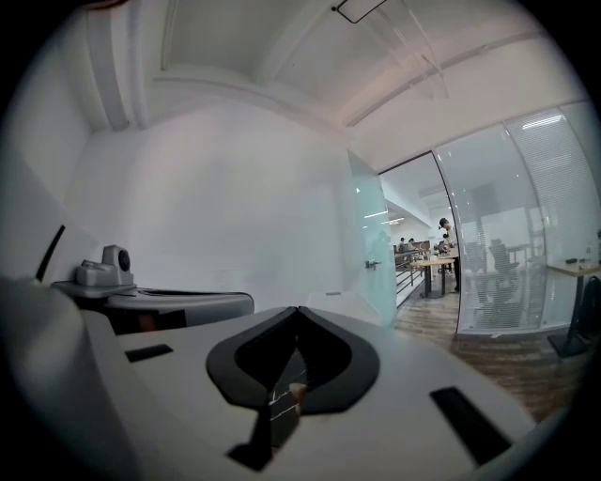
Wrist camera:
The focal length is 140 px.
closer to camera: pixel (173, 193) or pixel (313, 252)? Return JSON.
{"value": "pixel (173, 193)"}
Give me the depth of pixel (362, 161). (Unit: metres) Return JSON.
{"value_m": 1.7}
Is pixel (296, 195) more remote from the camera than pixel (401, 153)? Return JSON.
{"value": false}
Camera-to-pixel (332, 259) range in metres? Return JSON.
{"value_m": 1.2}
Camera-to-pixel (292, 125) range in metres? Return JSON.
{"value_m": 1.2}
